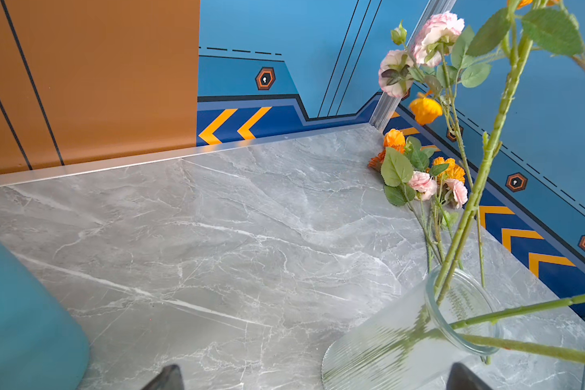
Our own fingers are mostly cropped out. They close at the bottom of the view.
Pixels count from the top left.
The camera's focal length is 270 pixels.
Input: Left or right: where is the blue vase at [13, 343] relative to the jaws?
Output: left
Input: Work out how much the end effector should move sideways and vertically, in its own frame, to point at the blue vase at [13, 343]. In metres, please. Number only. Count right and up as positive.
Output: (-0.189, -0.051)
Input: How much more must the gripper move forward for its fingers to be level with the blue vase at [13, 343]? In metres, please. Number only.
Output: 0.062
